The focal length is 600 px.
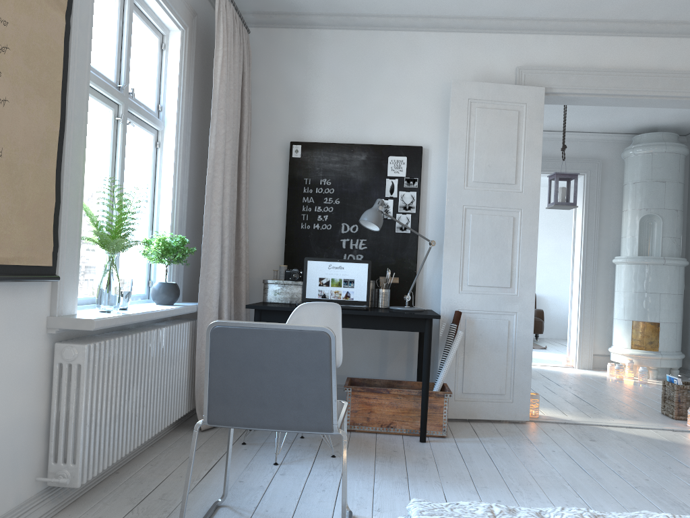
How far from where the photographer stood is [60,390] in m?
2.31

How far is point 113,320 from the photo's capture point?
2385 mm

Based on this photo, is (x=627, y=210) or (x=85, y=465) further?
(x=627, y=210)

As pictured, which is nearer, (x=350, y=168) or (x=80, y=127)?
(x=80, y=127)

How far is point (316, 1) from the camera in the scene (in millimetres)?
4068

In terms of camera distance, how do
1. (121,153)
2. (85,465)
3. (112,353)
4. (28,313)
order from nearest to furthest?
(28,313) < (85,465) < (112,353) < (121,153)

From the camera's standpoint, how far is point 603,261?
23.5 ft

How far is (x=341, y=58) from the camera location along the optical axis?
434 centimetres

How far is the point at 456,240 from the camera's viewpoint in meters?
4.11

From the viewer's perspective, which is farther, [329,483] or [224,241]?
[224,241]

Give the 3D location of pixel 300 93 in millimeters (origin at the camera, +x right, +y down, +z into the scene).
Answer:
(-327, -1286, 4357)

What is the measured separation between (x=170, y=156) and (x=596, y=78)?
294 centimetres

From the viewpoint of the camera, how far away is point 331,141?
14.2 feet

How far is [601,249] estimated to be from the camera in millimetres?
7165

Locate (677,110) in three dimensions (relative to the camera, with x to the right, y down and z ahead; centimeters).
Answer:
(339, -162, 609)

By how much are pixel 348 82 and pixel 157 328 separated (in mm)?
2329

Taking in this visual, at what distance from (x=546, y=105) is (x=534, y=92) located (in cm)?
215

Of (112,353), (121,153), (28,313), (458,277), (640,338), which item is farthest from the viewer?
(640,338)

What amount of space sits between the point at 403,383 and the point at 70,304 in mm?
2269

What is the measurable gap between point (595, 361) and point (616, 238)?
1490 millimetres

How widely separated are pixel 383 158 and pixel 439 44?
3.05 feet

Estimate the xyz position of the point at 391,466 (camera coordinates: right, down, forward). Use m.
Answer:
(0.24, 1.00, 3.06)

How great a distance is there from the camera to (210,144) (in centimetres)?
346
